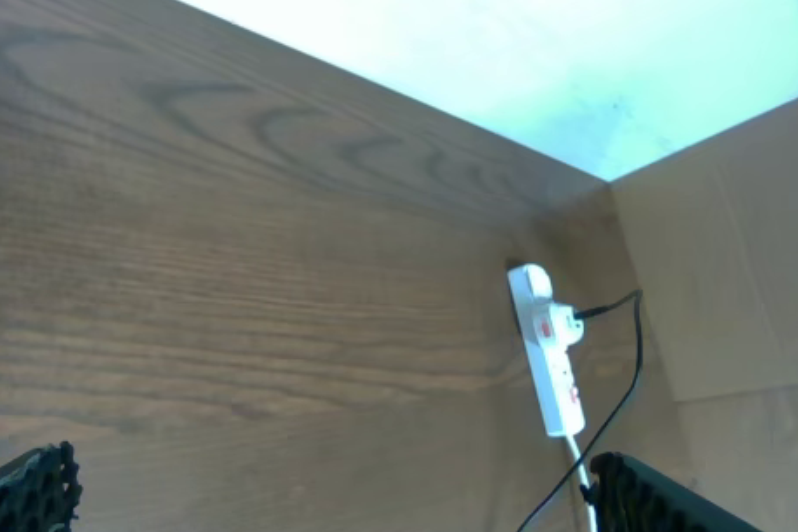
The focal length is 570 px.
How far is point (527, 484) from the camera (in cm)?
61.0
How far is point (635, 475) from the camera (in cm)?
8.3
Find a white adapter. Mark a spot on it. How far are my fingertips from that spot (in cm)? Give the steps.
Where the fingertips would meet: at (342, 483), depth ≈ 9.5 cm
White adapter: at (549, 325), depth ≈ 66.0 cm
Ahead = object depth − fingertip depth = 66.0 − 9.5 = 56.5 cm
Right of the fingertips ≈ 23.6 cm
Down from the fingertips ≈ 1.5 cm
Distance = √(ahead² + right² + down²) = √(56.5² + 23.6² + 1.5²) = 61.2 cm
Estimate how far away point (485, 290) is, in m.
0.671
